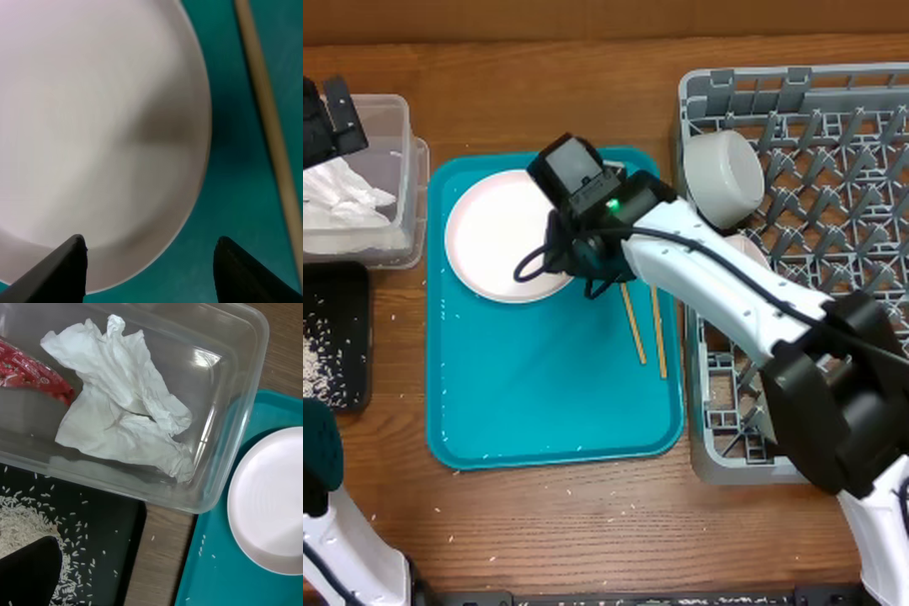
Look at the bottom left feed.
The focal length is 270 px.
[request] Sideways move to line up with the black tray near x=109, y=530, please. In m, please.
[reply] 0.100 to the left
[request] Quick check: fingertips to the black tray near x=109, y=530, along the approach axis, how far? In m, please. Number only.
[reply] 0.184
